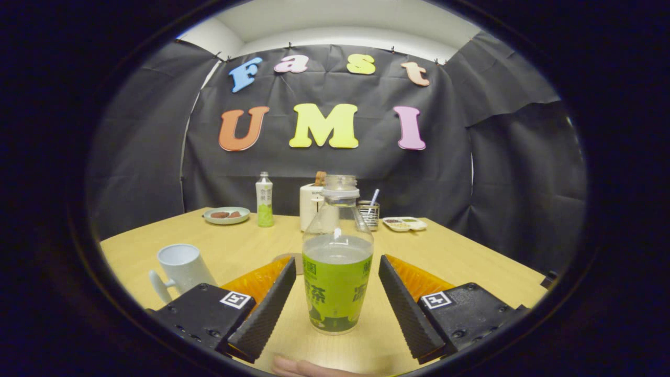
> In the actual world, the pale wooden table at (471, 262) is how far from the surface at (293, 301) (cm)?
About 38.4 centimetres
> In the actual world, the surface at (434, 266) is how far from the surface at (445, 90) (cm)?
About 127.0 centimetres
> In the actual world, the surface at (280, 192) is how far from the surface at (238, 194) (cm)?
About 25.3 centimetres
